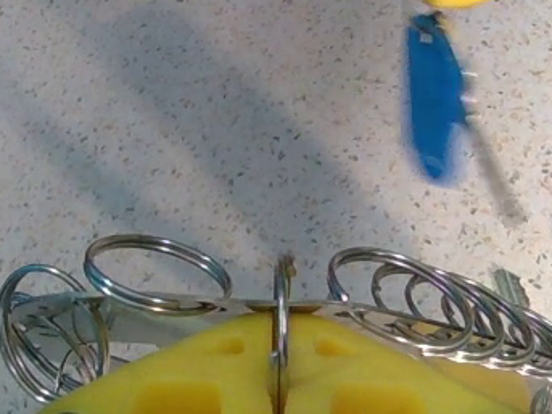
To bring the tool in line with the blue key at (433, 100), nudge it right.
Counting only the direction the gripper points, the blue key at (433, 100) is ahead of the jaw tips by 65 millimetres.
